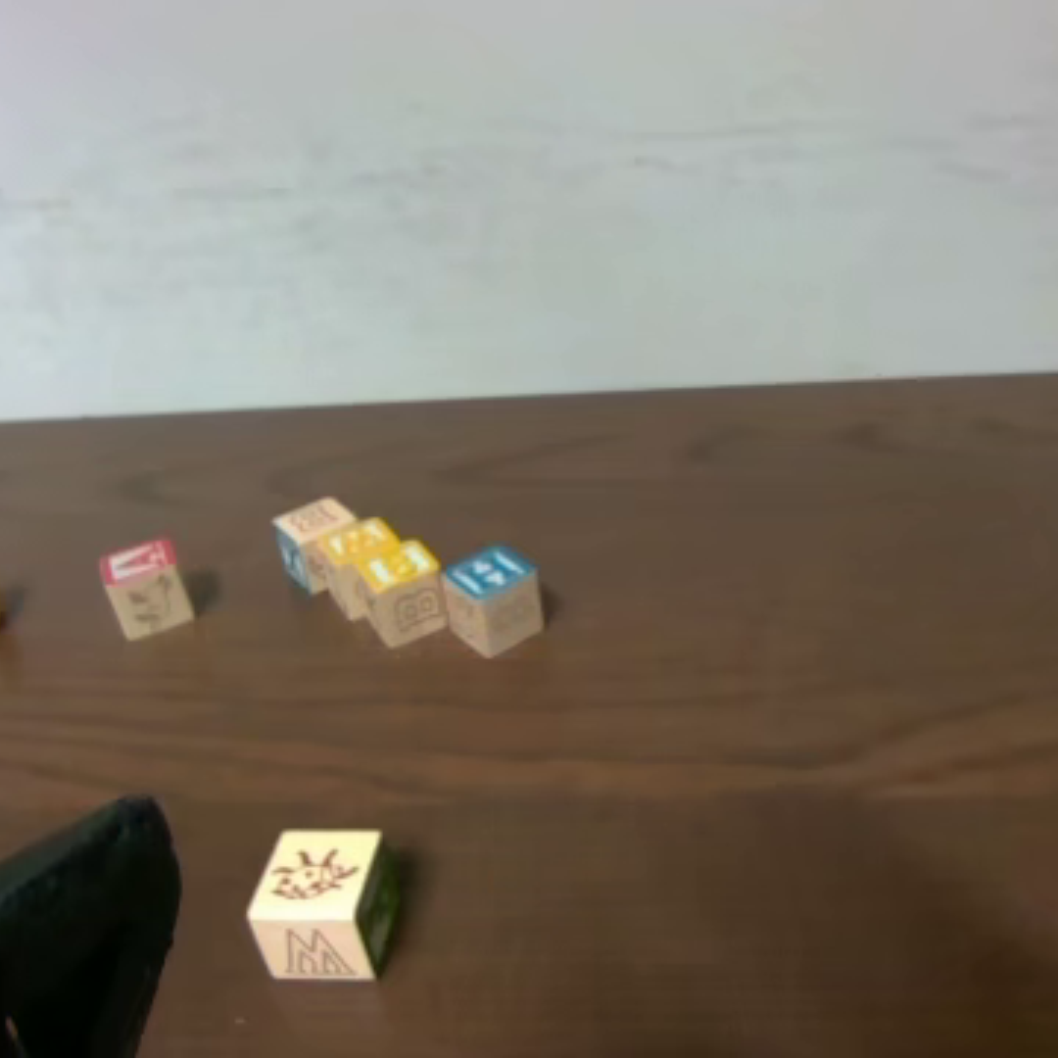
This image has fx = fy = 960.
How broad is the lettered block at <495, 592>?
3.8 cm

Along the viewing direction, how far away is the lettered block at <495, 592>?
37.9 cm

